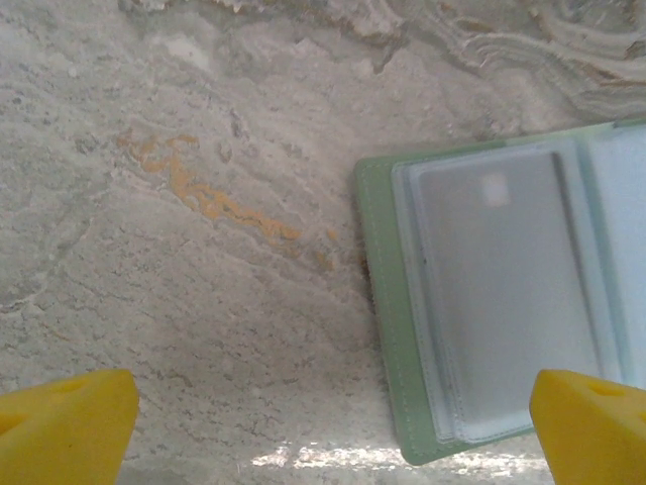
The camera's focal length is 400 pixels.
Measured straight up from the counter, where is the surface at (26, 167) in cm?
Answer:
0.0 cm.
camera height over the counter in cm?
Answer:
14.0 cm.
